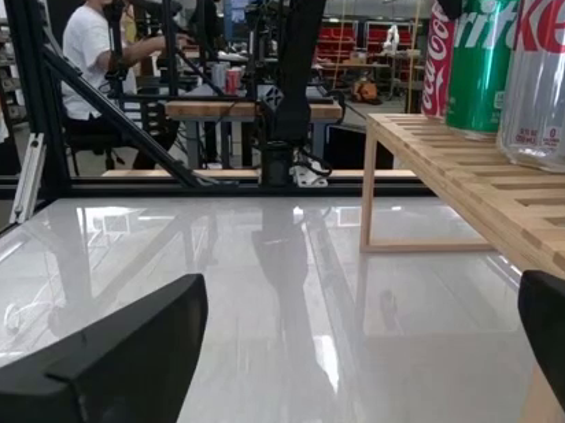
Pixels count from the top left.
What's the depth to the point at <531, 200> (cm)? Just the number. Answer: 21.5
What's the depth to the point at <457, 341> (cm)? Just the number. Answer: 38.5
What's the depth to the point at <475, 103> (cm)? Just the number. Answer: 36.0
What's the depth to the point at <490, 111> (cm)? Just the number. Answer: 35.6
What's the depth to the point at <148, 349> (cm)? Just the number. Answer: 8.2
What's the depth to the point at <218, 199> (cm)? Just the number. Answer: 77.9
